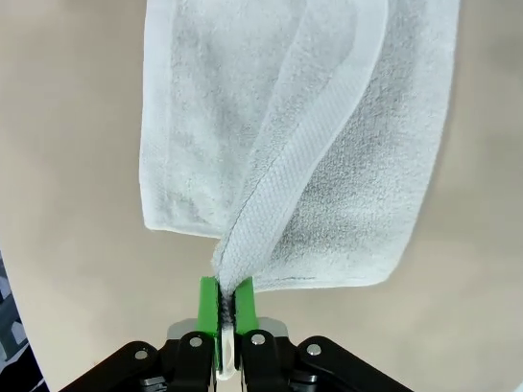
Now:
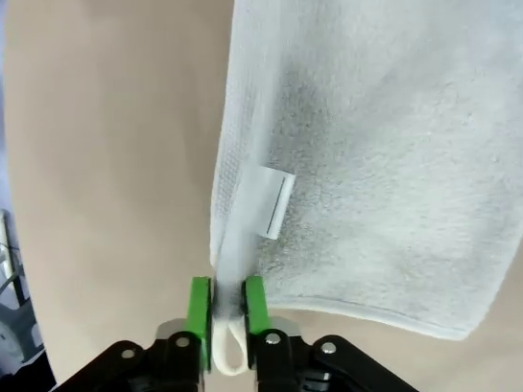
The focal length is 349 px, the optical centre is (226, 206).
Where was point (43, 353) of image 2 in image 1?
[27, 350]
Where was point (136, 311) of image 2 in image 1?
[94, 278]
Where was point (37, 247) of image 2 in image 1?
[12, 232]
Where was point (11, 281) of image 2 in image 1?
out of view
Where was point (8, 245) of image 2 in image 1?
out of view
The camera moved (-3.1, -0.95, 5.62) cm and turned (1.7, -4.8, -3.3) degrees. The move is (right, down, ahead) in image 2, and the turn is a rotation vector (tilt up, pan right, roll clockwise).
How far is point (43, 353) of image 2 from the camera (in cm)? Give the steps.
In image 1: (27, 350)
Lens distortion: too large to triangulate
Depth ≈ 151.2 cm
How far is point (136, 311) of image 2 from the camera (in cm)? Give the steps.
In image 1: (94, 278)
Lens distortion: too large to triangulate
Depth ≈ 23.4 cm
